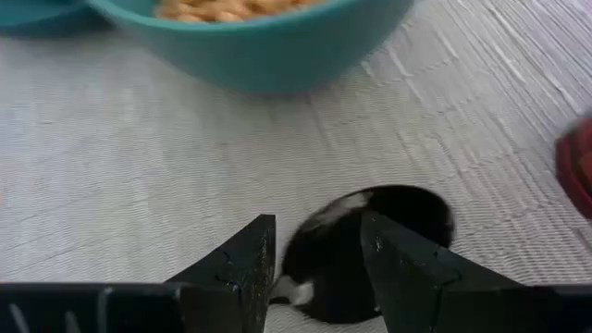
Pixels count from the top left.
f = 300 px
pixel (173, 184) depth: 6 in
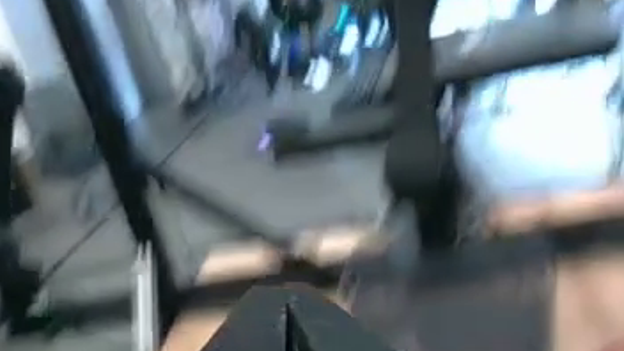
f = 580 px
pixel (444, 202) depth: 27 in
